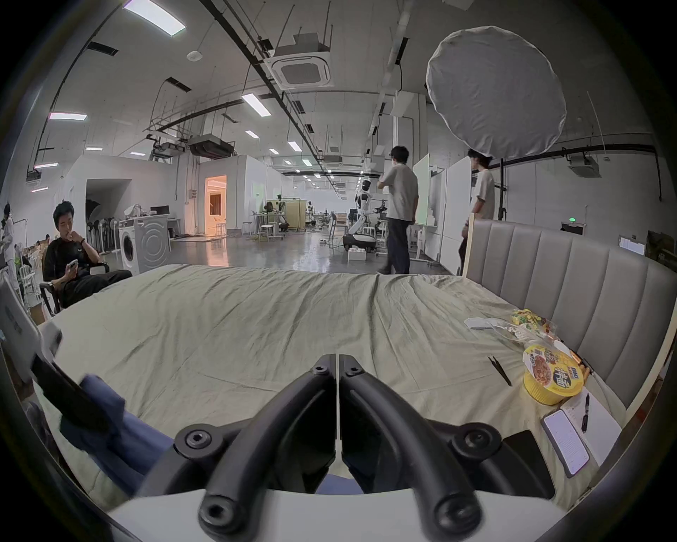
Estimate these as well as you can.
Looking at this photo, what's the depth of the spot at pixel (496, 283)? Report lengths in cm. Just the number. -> 75.4
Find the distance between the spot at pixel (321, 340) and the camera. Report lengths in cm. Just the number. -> 47.5
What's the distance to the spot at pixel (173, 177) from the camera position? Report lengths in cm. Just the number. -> 531.3
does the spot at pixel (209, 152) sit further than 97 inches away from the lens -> Yep.
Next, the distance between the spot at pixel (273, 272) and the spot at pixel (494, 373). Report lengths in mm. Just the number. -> 989
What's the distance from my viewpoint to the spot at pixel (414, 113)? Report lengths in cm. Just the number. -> 478.9
